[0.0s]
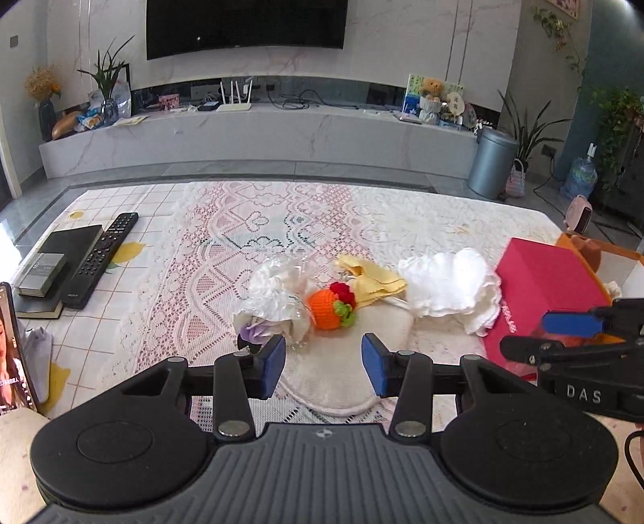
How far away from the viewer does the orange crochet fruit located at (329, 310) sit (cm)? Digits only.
29.6
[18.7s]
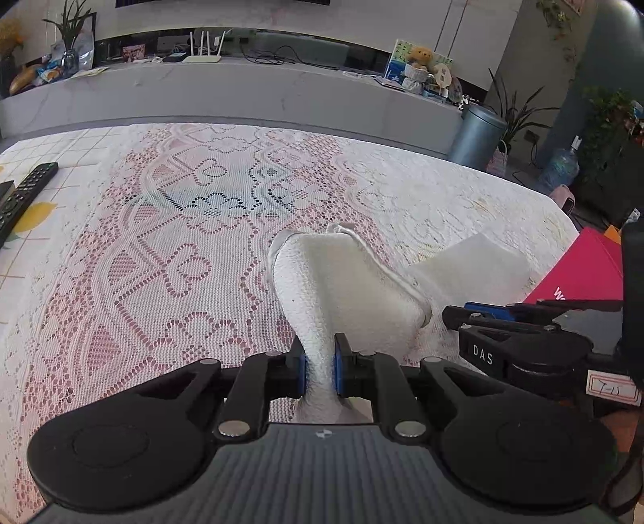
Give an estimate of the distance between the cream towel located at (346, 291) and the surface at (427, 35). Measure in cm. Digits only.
189.9
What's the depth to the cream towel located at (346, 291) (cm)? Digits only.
17.1
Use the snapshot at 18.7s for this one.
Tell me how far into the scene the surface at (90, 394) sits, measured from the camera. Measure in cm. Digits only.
13.0
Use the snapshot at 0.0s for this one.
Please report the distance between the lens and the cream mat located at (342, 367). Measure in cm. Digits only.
28.6
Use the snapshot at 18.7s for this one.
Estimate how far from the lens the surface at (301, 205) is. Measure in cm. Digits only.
29.2
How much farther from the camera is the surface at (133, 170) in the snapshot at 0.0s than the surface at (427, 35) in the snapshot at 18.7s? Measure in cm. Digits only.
27.3
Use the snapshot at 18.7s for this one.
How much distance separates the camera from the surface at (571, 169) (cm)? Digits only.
173.2
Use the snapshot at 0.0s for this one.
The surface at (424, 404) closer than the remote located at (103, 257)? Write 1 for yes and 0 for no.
1
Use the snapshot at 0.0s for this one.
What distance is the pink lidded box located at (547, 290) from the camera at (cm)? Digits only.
22.8
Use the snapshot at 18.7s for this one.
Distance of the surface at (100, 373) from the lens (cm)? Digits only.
14.2
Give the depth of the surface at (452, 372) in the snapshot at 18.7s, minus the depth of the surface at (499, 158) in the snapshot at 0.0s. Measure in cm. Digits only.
-136.0
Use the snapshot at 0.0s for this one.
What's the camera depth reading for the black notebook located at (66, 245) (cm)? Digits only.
38.0
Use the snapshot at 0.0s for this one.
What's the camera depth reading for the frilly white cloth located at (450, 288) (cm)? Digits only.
34.7
